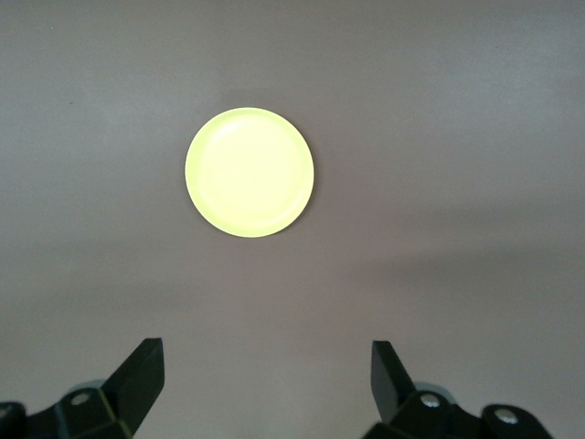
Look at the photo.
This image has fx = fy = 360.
* **offset from gripper axis to the yellow plate @ (x=249, y=165) (cm; count right and down as positive):** -5.2, -9.9
* **axial distance tip to the yellow plate @ (x=249, y=165) (cm):** 36.7
